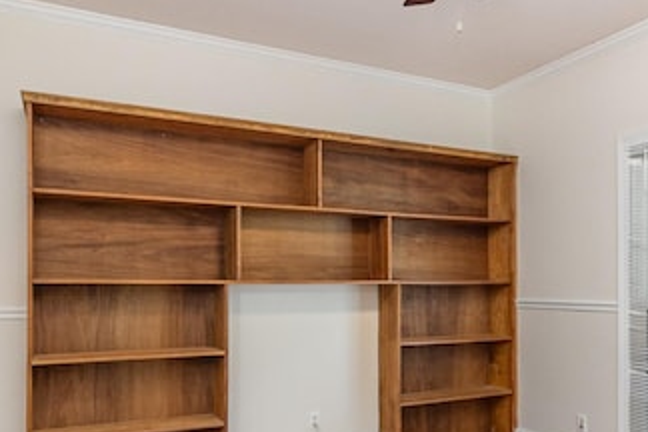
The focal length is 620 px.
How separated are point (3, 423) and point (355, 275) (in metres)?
2.15

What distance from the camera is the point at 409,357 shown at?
13.8ft

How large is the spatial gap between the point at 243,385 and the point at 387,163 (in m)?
1.75

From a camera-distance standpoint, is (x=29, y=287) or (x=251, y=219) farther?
(x=251, y=219)

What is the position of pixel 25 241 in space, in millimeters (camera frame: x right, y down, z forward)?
(-1546, 153, 3480)

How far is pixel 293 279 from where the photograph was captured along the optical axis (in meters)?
3.94

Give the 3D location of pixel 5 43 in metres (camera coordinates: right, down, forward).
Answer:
(-1.64, -0.87, 3.62)

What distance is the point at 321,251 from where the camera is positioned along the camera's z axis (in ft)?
13.4

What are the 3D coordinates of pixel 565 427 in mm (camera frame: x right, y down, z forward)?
(1593, 1391, 3806)

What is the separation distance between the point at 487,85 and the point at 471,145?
0.45 m

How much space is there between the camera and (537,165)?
429cm

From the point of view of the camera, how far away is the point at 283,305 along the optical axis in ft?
13.1

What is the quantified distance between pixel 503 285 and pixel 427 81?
159 centimetres

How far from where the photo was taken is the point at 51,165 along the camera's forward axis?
11.6 ft

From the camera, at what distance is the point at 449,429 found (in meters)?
4.25

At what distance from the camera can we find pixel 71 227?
3.53m

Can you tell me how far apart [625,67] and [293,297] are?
246cm

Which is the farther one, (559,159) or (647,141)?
(559,159)

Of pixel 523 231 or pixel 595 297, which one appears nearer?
pixel 595 297

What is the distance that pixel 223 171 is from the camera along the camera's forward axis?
12.7 feet

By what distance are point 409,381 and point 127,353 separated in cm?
187
